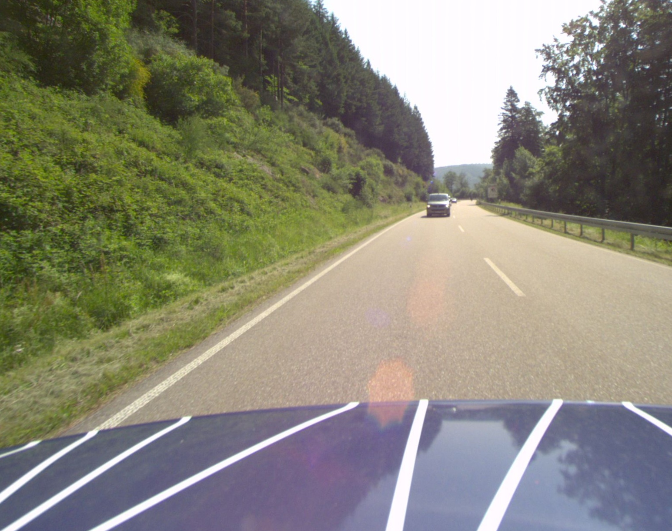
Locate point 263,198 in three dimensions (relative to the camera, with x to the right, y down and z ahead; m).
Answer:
(-3.06, -3.06, 18.56)

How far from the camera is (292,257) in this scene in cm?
1408

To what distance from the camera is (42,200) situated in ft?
28.1

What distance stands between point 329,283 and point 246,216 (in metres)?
7.78

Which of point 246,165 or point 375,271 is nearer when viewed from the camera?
point 375,271

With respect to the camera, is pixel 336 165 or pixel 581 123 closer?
pixel 336 165

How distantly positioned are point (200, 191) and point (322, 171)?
73.7ft

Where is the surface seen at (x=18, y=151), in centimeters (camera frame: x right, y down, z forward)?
(-614, -237, 923)

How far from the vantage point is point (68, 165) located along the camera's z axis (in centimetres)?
1019

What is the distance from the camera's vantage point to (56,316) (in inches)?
271

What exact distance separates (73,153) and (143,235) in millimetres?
2650

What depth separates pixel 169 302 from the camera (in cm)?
845

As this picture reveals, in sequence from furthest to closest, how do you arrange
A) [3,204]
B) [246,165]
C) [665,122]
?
[665,122] → [246,165] → [3,204]

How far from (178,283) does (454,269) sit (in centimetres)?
578

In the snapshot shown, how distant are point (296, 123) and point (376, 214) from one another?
15862mm

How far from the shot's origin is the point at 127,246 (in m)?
9.58

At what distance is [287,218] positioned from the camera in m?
17.9

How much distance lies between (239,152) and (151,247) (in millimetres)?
14514

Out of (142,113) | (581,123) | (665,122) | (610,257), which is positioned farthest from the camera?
(581,123)

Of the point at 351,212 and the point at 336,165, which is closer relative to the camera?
the point at 351,212

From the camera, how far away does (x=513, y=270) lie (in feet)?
27.6

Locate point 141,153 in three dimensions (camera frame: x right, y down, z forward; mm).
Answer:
(-5716, -3489, 13248)

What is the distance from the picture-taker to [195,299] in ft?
28.9
